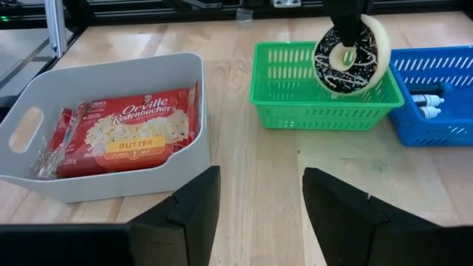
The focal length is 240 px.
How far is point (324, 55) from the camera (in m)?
0.269
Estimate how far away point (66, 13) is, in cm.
48.1
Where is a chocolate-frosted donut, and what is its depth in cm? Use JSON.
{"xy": [344, 82], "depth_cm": 26.2}
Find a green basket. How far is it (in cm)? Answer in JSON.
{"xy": [296, 106], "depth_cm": 24.6}
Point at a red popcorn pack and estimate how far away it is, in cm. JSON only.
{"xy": [134, 128], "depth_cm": 25.2}
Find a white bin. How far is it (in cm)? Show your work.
Location: (63, 87)
Endpoints: (95, 65), (110, 197)
Size in the image = √((110 − 95)² + (197 − 65)²) = 133 px
True size ≈ 15.4 cm
Distance = focal length × true size ÷ size in the image = 240 × 15.4 ÷ 133 = 27.8 cm
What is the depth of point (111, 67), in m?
0.278
